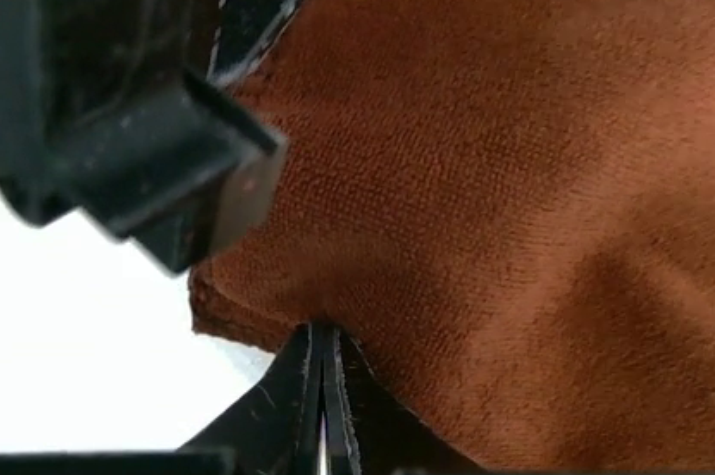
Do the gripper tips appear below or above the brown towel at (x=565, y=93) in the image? In the image, the gripper tips are below the brown towel at (x=565, y=93).
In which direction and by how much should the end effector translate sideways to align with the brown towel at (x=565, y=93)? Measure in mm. 46 mm to the right, approximately.
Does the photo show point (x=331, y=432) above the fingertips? No.
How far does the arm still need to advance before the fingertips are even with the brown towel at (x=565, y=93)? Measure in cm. About 2.3 cm, forward only.
